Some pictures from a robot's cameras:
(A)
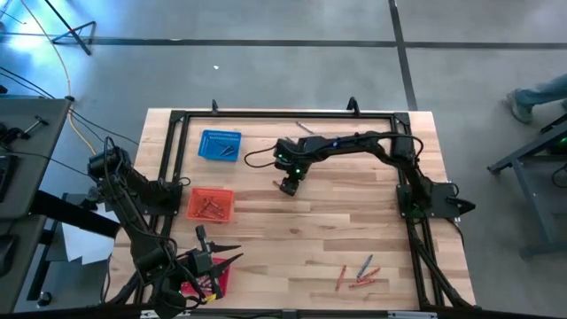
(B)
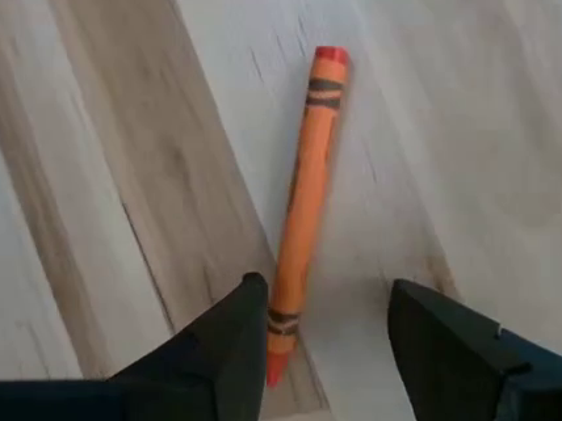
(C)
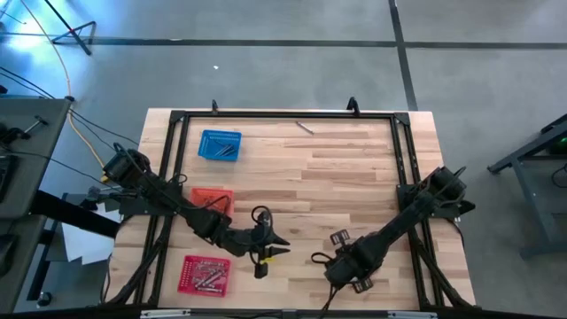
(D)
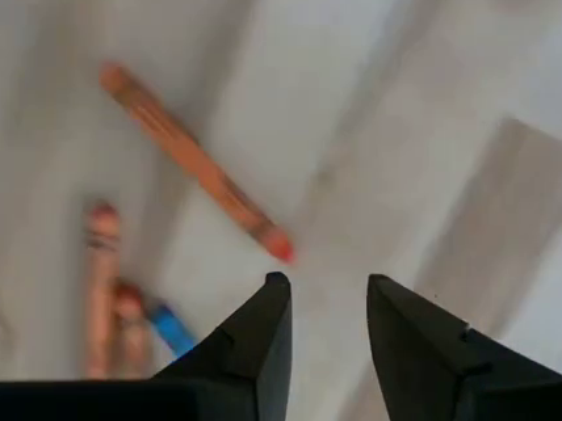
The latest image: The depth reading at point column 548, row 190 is 0.147 meters.
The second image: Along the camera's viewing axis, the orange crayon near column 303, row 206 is 0.107 meters out.
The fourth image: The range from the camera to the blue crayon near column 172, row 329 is 0.161 meters.
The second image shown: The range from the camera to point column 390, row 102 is 0.103 meters.
